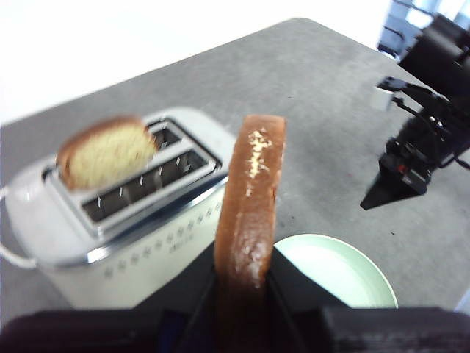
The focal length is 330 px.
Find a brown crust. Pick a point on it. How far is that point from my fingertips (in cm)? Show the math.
Where the fingertips would meet: pixel (240, 244), depth ≈ 13.3 cm
Brown crust: pixel (250, 198), depth ≈ 9.7 cm
Forward = object depth − fingertip depth = 9.7 − 13.3 = -3.6 cm
Right of the fingertips ≈ 0.3 cm
Down from the fingertips ≈ -2.0 cm
Total distance = √(forward² + right² + down²) = √((-3.6)² + 0.3² + (-2.0)²) = 4.1 cm
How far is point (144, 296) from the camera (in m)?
0.404
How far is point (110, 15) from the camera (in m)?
0.687
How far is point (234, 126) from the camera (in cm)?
70.8
